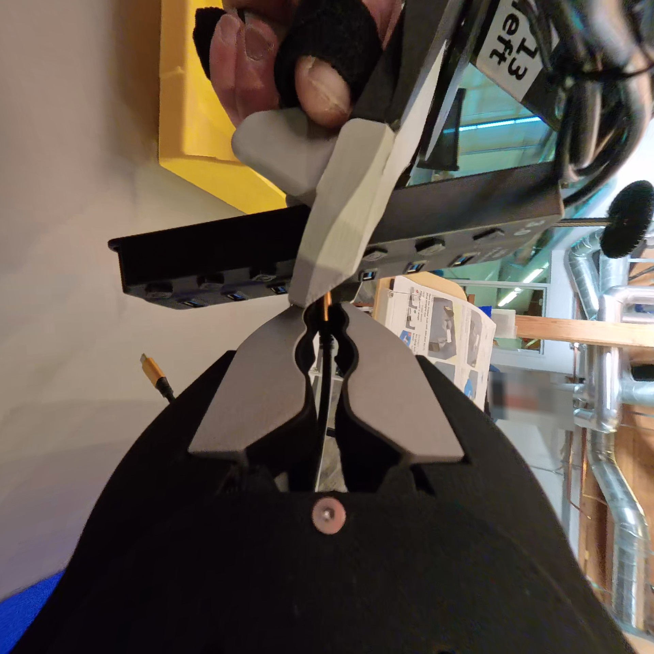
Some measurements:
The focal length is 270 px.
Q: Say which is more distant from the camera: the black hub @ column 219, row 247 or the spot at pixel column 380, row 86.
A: The black hub @ column 219, row 247
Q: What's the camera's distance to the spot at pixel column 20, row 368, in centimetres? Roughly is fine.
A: Around 18 centimetres
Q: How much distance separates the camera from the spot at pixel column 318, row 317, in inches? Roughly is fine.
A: Around 5 inches
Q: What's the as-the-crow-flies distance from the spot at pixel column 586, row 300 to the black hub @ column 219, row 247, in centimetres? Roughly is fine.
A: Around 425 centimetres
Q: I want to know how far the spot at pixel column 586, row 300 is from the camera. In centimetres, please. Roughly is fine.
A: Around 311 centimetres
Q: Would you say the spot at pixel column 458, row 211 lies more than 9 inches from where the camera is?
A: No
